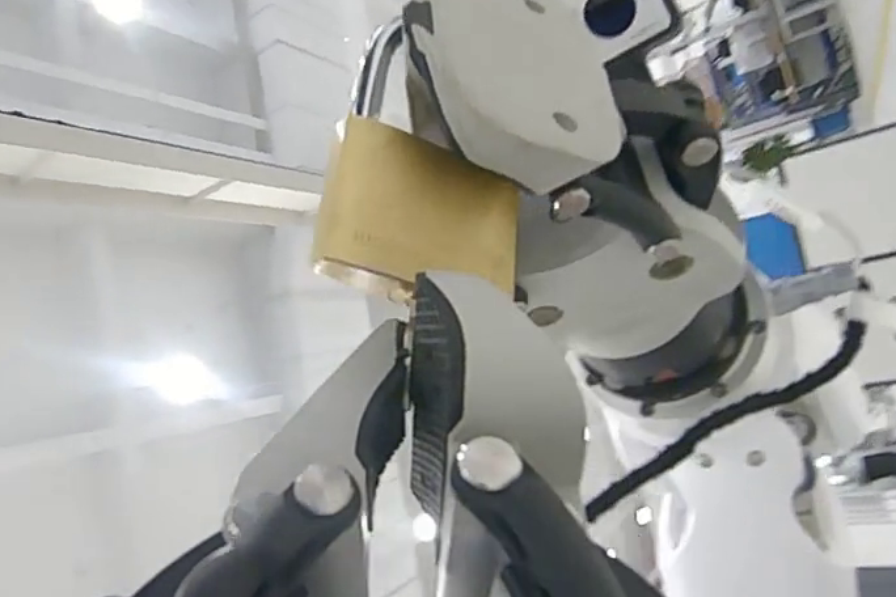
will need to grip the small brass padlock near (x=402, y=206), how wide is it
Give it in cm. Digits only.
4.6

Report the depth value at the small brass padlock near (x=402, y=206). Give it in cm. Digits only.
13.7

